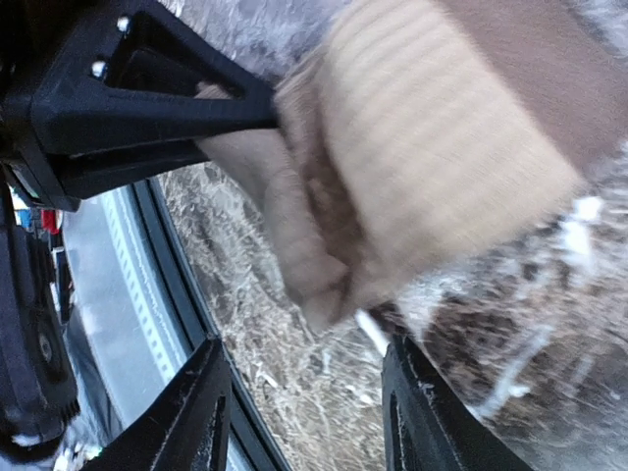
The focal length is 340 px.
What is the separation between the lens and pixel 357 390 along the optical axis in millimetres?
119

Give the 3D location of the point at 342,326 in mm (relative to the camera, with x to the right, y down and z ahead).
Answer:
(14, 33, 120)

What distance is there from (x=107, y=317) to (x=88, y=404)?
615 millimetres

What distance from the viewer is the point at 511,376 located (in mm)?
79

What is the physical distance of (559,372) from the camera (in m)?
0.069

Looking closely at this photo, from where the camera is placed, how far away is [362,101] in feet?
0.293

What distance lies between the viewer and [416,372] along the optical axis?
61mm

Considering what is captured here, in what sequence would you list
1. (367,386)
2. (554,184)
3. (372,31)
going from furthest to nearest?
(367,386) → (372,31) → (554,184)

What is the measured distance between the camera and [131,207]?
0.815ft

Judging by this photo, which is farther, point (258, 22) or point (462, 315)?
point (258, 22)

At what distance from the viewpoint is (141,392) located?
1.054 feet

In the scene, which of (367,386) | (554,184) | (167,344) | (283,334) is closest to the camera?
(554,184)

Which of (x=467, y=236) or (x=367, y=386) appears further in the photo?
(x=367, y=386)

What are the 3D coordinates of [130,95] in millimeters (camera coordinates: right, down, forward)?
(-47, -38, 78)

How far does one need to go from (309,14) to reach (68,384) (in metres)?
0.146

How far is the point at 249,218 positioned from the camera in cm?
14.7

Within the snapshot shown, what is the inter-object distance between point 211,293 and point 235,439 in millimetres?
105

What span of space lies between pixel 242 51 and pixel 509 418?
0.576 ft

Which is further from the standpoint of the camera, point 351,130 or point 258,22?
point 258,22

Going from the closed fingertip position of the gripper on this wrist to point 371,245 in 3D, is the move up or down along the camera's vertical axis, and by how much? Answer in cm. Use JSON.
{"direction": "up", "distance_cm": 2.7}

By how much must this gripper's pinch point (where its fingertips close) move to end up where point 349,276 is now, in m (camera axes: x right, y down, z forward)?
(0.012, -0.018, 0.018)

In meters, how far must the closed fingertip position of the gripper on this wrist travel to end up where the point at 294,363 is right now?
0.066

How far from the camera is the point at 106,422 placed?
71.9 centimetres

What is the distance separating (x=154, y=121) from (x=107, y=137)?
0.046ft

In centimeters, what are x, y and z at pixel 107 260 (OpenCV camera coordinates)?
(-21.1, 2.6, 31.8)

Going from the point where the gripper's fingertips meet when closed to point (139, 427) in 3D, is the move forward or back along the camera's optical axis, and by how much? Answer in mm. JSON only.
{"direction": "back", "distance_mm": 35}

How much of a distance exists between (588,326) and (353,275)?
0.227 feet
